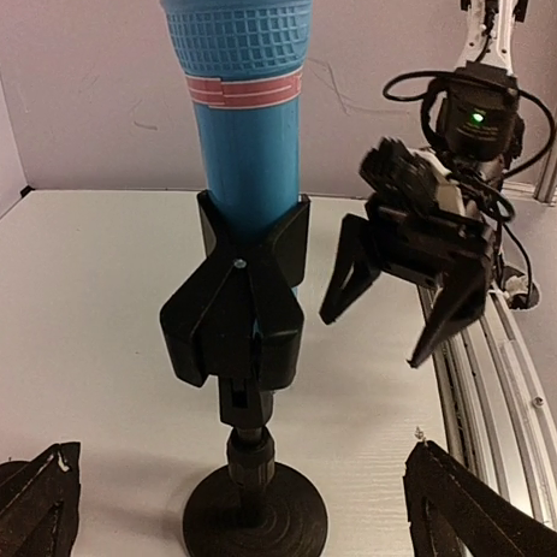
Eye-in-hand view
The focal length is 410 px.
Measured along the approach axis, the fingertips are short of the round-base stand seen at x=294, y=527 by 87 mm.
With respect to the gripper tips, the lateral displacement of the round-base stand seen at x=294, y=527 is 37 mm to the right.
For the arm to point straight at the round-base stand seen at x=294, y=527, its up/down shift in the gripper's own frame is 199 mm down.
